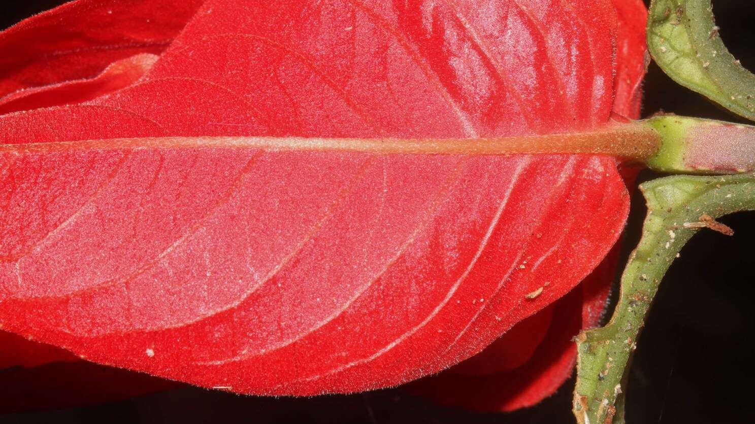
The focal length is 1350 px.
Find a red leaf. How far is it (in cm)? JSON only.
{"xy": [572, 309], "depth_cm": 10.4}
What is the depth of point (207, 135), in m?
0.084
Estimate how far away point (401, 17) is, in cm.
8.7
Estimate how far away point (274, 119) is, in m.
0.085
